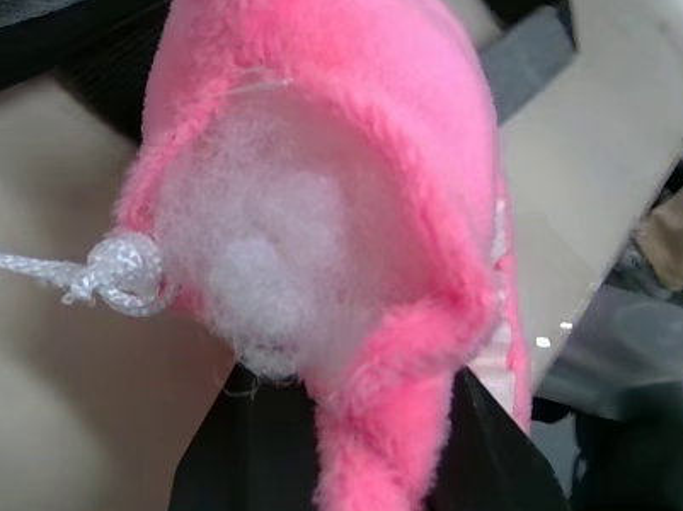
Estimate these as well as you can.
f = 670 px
- How far is the pink plush toy at pixel [339, 305] from pixel [423, 29]? Measure in cm.
- In the real scene, the pink plush toy at pixel [339, 305] and pixel [423, 29] are separated by 3.3 cm, point to point.
- If you measured straight from pixel [220, 14] to pixel [610, 218] with a ruler, what would you get? Measure in cm.
- A string stretched from pixel [220, 14] to pixel [610, 218] would measure 14.1 cm.
- How far off is pixel [189, 154] from pixel [470, 307]? Measure in cm.
- Going straight from pixel [470, 307] to pixel [189, 154] covers 3.5 cm.
- Please compute the straight-line distance between pixel [19, 457] and pixel [196, 206]. Measure in cm.
- Taking depth into account, pixel [19, 457] and pixel [196, 206] are 4.8 cm apart.
- From the camera, how far is the pink plush toy at pixel [339, 305]? Measure in cm.
- The camera is separated from the pink plush toy at pixel [339, 305] by 6.5 cm.
- From the camera's point of view, which is nearer: pixel [610, 218] or pixel [19, 457]?
- In the depth comparison of pixel [610, 218] and pixel [19, 457], the closer one is pixel [19, 457].
